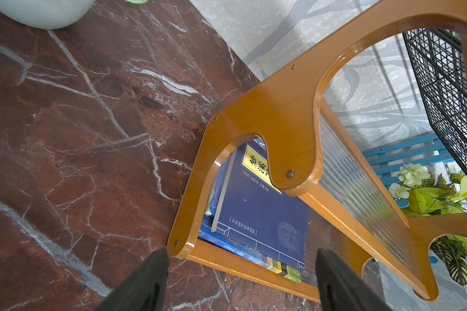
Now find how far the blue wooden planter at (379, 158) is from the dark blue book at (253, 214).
Straight line: 55.4 cm.
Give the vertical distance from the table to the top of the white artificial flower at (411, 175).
Its top is 22.1 cm up.
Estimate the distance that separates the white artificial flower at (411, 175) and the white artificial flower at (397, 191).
Best guess: 4.9 cm.
